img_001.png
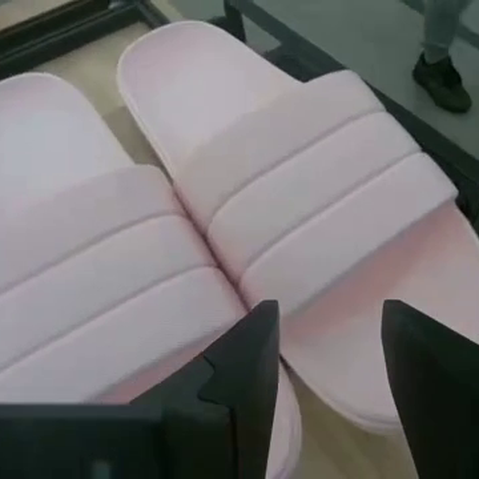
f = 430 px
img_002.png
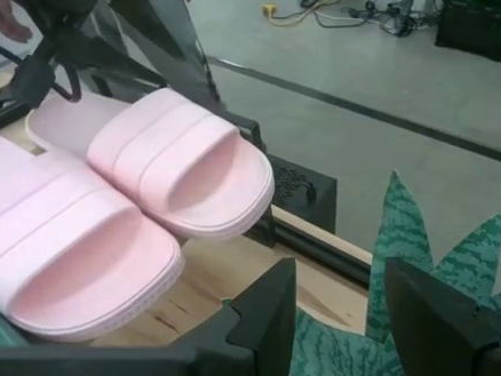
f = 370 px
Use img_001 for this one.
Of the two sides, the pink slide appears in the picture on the right.
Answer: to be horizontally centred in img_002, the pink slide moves right.
